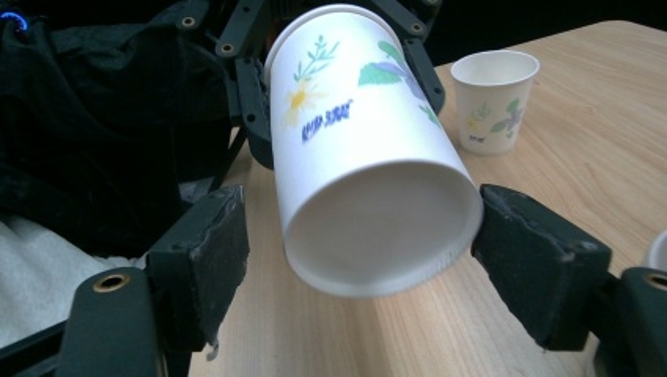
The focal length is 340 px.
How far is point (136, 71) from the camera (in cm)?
29.4
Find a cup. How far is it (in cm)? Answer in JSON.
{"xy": [354, 134], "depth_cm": 8.6}
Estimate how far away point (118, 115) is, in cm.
32.1
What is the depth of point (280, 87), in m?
0.100
